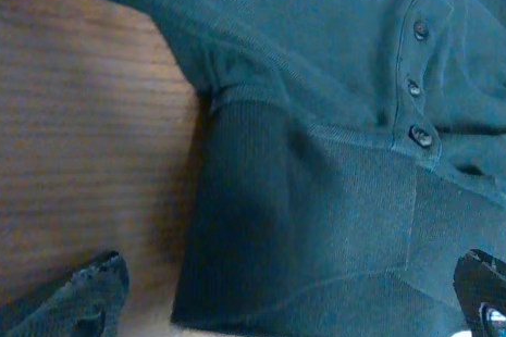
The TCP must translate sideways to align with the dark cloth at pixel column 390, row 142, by 45 millimetres to the right.
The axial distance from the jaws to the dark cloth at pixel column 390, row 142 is 72 millimetres.
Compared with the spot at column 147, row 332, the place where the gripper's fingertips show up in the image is higher.
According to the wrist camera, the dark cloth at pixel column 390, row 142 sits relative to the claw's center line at 3 millimetres up.
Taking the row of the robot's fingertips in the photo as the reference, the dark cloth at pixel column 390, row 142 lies above it.
